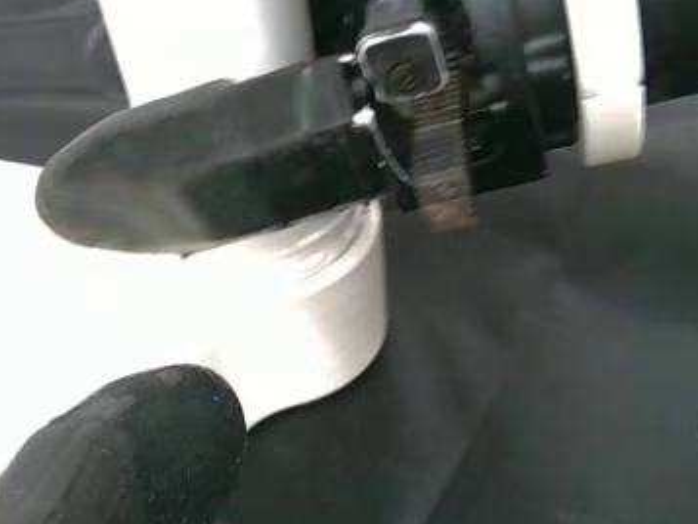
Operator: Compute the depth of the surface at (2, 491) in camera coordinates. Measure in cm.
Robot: about 6.7 centimeters
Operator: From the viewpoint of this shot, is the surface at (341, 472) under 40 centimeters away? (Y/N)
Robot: Y
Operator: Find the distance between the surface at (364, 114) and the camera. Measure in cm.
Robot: about 12.3 centimeters
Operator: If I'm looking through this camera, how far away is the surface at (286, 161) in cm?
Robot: about 12.3 centimeters
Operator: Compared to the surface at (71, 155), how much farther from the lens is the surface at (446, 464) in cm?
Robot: about 2.9 centimeters
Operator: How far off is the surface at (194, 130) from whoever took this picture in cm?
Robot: about 12.8 centimeters
